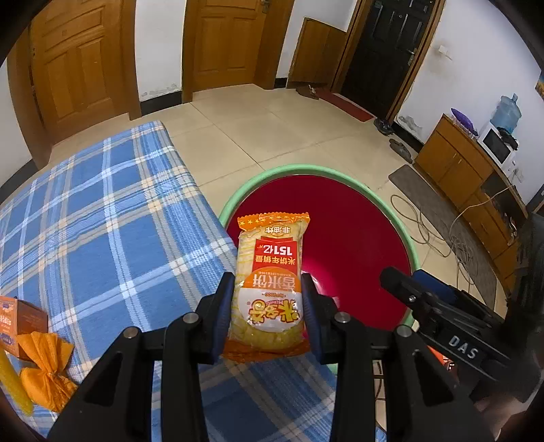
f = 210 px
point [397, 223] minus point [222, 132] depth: -99 cm
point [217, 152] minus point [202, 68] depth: -32 cm
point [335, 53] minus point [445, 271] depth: 87 cm
